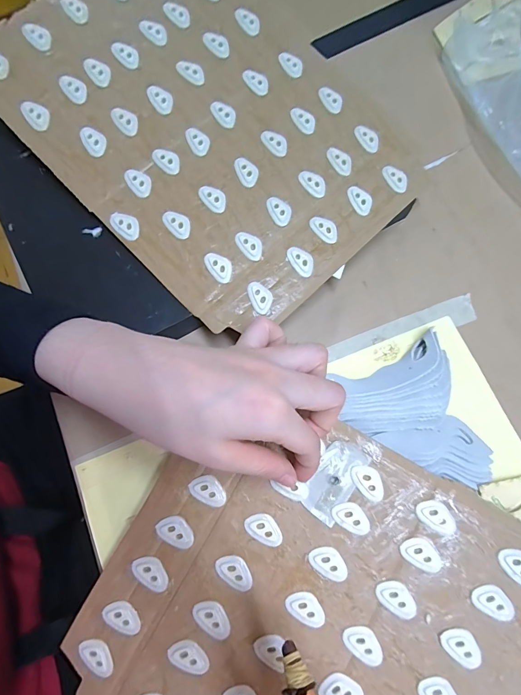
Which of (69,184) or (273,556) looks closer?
(273,556)

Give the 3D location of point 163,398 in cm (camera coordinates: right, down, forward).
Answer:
(-4.8, 2.5, 18.0)

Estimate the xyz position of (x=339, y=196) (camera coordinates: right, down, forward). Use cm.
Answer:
(6.3, -12.0, 30.0)

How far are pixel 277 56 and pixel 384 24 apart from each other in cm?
13.7

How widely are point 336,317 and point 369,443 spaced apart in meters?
0.105

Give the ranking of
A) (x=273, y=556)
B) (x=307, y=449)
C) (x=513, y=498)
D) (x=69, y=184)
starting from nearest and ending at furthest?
(x=307, y=449) < (x=273, y=556) < (x=513, y=498) < (x=69, y=184)

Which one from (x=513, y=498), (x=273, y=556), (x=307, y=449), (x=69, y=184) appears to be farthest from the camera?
(x=69, y=184)

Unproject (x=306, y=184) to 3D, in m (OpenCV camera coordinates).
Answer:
(0.037, -0.128, 0.298)

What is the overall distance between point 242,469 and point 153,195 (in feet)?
0.715

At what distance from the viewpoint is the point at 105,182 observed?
289mm

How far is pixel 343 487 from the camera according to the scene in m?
0.238

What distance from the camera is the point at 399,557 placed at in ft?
0.747

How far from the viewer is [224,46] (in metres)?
0.316

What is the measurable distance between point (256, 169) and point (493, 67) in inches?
10.29

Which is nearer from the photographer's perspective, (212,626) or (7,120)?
(212,626)

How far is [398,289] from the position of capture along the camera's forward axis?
0.308 metres

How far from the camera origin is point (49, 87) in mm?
295

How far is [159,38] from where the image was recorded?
311 millimetres

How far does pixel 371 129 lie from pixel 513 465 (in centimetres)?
28.6

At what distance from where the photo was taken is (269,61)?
32.2 cm

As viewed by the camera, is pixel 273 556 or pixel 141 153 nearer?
pixel 273 556

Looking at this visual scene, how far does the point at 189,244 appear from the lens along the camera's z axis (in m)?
0.284

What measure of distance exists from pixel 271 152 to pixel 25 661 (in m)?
0.448
